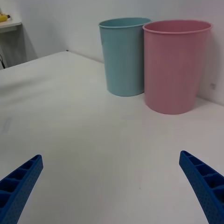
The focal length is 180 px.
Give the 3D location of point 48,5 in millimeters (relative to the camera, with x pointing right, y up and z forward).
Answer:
(-376, 632, 1058)

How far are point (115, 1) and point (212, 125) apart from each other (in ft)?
1.800

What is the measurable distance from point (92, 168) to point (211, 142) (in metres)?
0.275

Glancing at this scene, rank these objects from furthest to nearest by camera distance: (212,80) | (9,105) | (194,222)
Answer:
(9,105) → (212,80) → (194,222)

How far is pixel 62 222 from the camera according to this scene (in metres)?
0.303

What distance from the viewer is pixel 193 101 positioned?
1.707 ft

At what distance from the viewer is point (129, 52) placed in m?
0.526

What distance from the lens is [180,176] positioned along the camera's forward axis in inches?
14.09

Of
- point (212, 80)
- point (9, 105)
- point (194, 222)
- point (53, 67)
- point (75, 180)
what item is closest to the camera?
point (194, 222)

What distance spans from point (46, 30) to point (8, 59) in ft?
5.713

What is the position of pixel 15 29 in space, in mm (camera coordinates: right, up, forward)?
(-867, 742, 1594)

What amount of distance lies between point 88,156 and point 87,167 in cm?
3.0

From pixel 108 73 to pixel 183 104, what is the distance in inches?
9.93

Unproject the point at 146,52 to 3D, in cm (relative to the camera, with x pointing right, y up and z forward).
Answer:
(8.9, 15.7, 47.5)

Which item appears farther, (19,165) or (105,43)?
(105,43)

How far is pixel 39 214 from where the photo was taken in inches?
12.42

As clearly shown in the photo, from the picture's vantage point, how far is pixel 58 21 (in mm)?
1055

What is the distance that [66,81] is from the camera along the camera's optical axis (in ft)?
2.474

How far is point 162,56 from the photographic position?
0.434 meters

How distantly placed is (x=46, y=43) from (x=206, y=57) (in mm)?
1164

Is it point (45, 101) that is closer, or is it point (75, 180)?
point (75, 180)

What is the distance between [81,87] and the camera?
69.3 centimetres

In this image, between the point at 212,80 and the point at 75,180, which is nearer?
the point at 75,180
